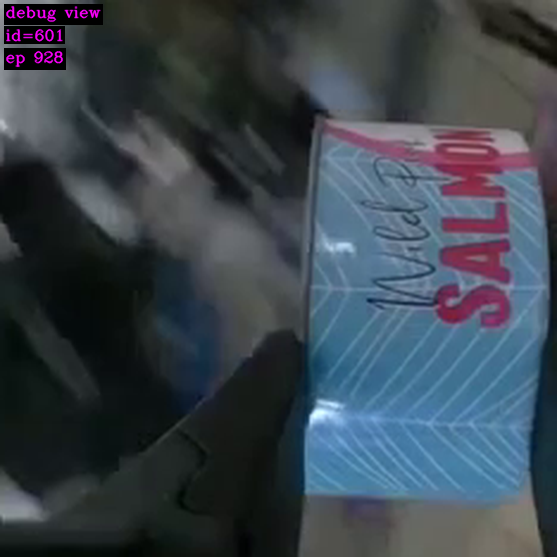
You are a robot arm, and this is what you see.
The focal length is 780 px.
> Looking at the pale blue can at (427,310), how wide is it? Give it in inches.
1.3 inches
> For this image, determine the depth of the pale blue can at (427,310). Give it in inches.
4.1 inches
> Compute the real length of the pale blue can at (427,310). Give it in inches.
2.2 inches
